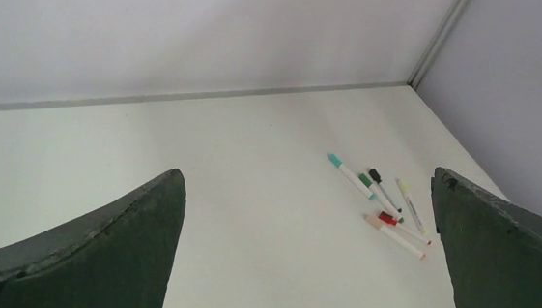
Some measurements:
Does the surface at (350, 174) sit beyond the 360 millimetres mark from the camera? yes
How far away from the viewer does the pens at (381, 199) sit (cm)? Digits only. 79.1
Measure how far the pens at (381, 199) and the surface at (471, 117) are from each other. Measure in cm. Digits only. 40.4
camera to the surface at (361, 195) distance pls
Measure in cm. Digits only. 78.7
